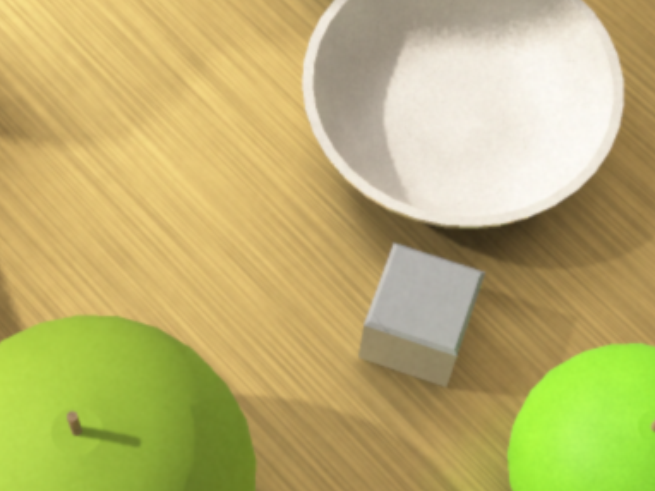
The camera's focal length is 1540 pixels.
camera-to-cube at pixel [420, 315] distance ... 0.422 meters
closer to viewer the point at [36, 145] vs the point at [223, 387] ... the point at [223, 387]
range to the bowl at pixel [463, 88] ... 0.480 meters
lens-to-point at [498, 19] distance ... 0.485 meters
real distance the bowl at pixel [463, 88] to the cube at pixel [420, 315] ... 0.089 meters
